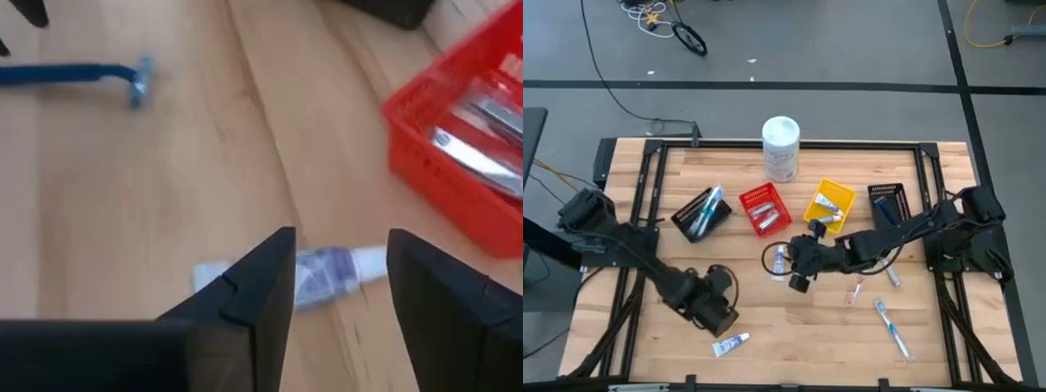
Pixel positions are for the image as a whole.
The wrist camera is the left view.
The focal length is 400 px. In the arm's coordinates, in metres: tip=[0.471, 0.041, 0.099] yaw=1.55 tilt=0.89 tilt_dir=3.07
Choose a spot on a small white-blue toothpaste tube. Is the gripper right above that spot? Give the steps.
Small white-blue toothpaste tube: at (305, 276)
Spot straight below the gripper: (319, 315)
Offset right in the picture ≈ -0.008 m
Offset up in the picture ≈ 0.016 m
Picture right, in the arm's axes = (cos(yaw), sin(yaw)) = (cos(1.55), sin(1.55)) = (0.021, 1.000)
Picture up, in the arm's axes = (-sin(yaw), cos(yaw)) = (-1.000, 0.021)
Move = offset right × picture right + offset up × picture up = -0.008 × (0.021, 1.000) + 0.016 × (-1.000, 0.021) = (-0.016, -0.008) m
Goal = tip + move = (0.471, 0.041) + (-0.016, -0.008) = (0.455, 0.033) m
Distance to move = √((-0.016)² + (-0.008)²) = 0.018 m
Lined up (within 0.02 m)? 0.018 < 0.02, so yes
